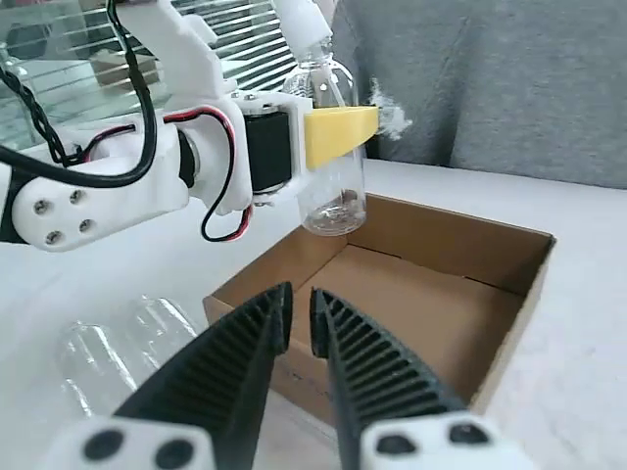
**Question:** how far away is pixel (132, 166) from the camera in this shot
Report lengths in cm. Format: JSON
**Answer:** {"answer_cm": 14.5}

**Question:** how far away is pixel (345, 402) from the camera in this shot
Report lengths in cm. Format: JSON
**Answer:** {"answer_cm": 8.9}

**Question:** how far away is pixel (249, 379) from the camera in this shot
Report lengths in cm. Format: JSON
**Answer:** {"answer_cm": 9.5}

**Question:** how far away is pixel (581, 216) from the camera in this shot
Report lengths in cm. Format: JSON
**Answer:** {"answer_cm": 37.9}

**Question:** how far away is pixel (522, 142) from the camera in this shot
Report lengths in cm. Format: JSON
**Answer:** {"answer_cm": 42.7}

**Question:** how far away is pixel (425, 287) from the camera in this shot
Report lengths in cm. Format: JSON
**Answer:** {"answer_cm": 32.3}

